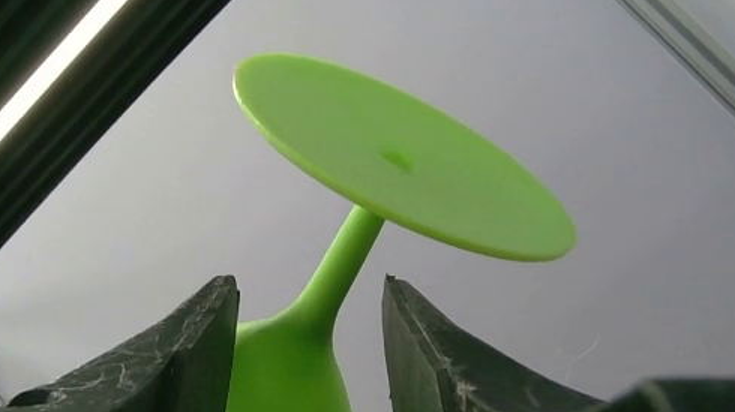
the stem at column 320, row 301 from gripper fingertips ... 0.9 cm
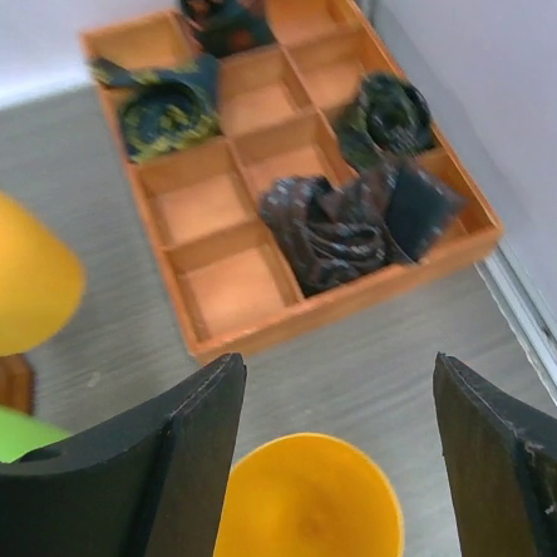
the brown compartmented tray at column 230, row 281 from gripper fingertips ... 28.6 cm
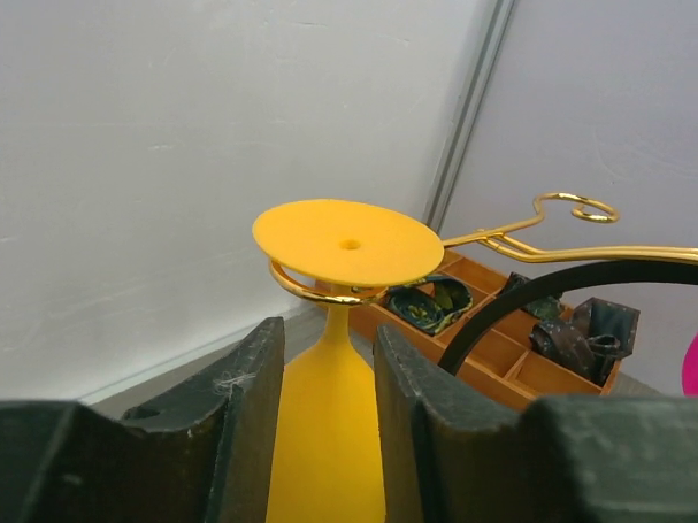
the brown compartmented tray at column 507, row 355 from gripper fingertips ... 44.6 cm
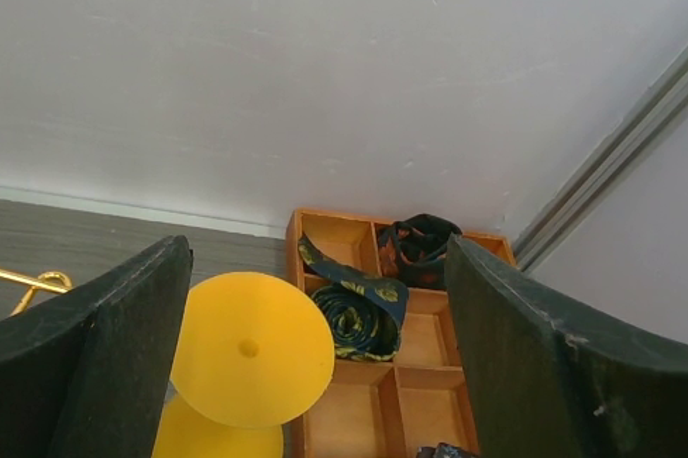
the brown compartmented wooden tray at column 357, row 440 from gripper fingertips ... 40.5 cm
